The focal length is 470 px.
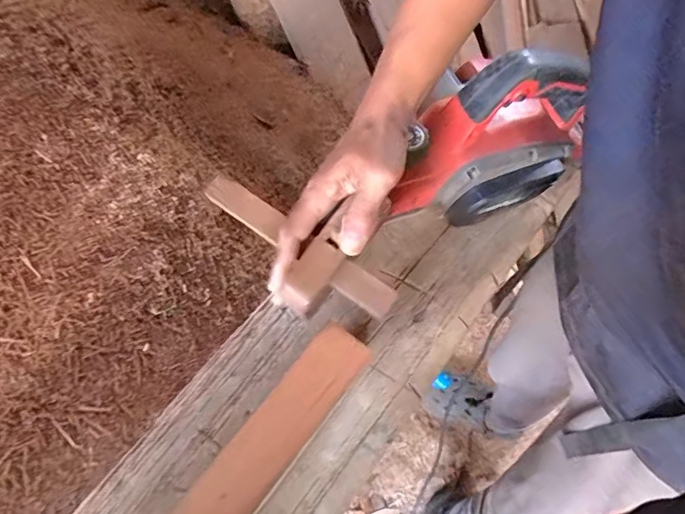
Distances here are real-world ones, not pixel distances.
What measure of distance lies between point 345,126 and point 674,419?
92.5cm

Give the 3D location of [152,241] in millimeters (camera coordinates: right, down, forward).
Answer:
(-260, -22, 644)

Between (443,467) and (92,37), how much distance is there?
113.5 centimetres

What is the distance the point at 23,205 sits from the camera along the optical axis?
576 millimetres

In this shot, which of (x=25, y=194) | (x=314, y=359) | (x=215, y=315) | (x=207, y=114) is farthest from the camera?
(x=207, y=114)

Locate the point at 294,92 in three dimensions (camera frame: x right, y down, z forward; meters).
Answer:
(-0.109, -0.374, 1.071)

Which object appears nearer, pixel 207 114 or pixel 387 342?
pixel 387 342

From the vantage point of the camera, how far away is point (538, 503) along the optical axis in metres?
0.58

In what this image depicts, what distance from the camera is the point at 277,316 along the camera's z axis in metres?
0.47

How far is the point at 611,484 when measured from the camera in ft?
1.57

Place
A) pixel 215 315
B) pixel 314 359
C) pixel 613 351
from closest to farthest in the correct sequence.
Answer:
pixel 314 359
pixel 613 351
pixel 215 315

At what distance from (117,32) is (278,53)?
0.42m

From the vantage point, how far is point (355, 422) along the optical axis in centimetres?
43.0

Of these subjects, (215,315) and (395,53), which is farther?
(215,315)

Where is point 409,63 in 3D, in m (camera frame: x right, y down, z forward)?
(0.054, -0.156, 0.380)

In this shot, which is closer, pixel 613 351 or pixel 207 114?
pixel 613 351

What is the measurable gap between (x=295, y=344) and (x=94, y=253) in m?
0.32

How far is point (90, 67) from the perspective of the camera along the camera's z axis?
27.97 inches

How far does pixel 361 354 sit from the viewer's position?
37.5cm

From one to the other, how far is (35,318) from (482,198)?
20.40 inches

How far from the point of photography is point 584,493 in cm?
51.3

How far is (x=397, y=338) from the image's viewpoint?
1.516 feet

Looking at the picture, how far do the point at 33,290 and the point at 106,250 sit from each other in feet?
0.31
